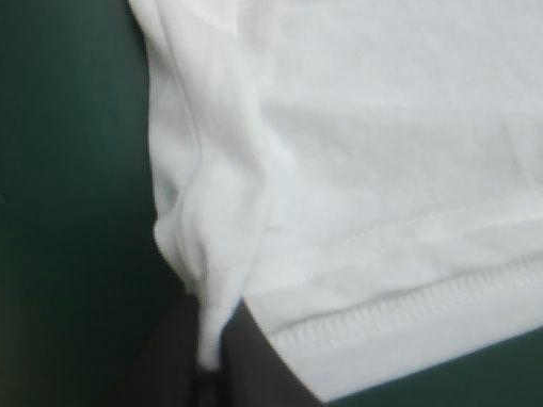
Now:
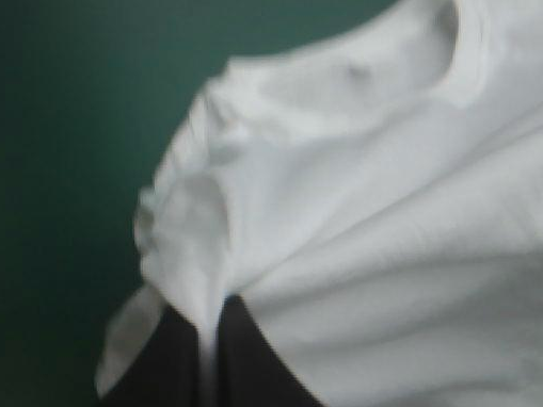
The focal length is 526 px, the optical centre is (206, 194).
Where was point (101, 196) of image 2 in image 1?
out of view
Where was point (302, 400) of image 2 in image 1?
on the gripper
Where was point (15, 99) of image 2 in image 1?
out of view
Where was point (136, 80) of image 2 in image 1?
out of view
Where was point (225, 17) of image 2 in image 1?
out of view
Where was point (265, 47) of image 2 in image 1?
out of view
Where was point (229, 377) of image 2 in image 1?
on the gripper
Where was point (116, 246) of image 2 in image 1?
out of view
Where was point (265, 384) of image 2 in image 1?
on the gripper
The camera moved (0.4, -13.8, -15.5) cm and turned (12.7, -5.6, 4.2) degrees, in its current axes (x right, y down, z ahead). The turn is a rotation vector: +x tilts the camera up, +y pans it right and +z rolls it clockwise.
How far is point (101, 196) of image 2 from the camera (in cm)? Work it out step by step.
In image 1: out of view, so can't triangulate
Depth by eye: about 37.8 cm
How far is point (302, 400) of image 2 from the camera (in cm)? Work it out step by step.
In image 1: it moves with the camera, so can't triangulate
Depth by eye: about 7.6 cm
